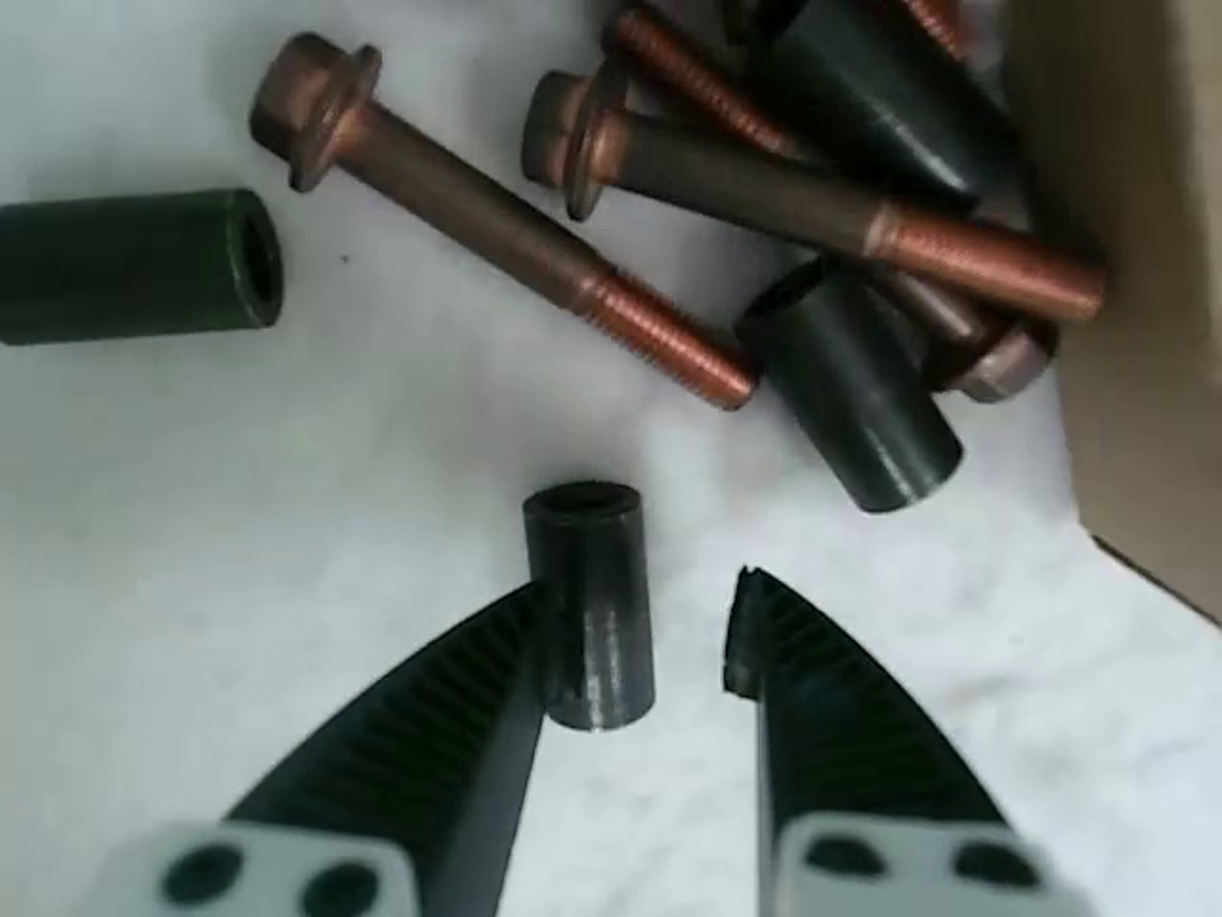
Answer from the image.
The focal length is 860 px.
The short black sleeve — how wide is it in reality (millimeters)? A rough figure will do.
16 millimeters

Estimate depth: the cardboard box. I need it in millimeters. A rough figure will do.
117 millimeters

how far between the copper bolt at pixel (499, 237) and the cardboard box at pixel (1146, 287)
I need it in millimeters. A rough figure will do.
89 millimeters

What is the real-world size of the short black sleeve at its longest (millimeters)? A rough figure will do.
41 millimeters

